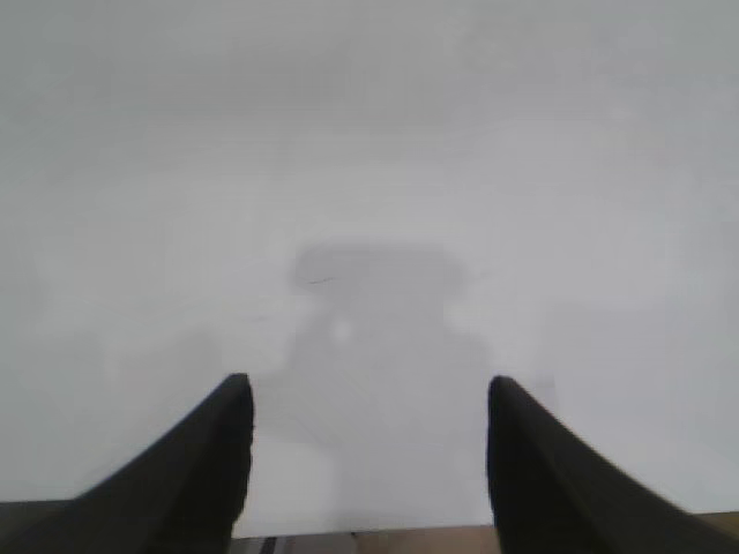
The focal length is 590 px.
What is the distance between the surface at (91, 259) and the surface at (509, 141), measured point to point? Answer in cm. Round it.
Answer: ~22cm
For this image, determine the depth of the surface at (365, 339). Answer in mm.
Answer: ~292mm
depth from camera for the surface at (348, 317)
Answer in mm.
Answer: ~293mm
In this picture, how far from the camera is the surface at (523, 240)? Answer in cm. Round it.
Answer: ~29cm
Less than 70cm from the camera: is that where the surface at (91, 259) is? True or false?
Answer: True
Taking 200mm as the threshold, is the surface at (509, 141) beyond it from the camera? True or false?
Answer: True
